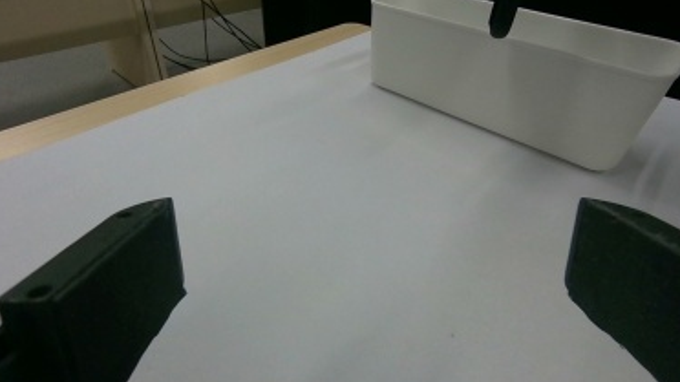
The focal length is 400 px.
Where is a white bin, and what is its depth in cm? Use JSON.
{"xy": [560, 86], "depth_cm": 32.5}
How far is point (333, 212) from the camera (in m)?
0.29
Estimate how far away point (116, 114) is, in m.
0.42
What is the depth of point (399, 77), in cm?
43.0
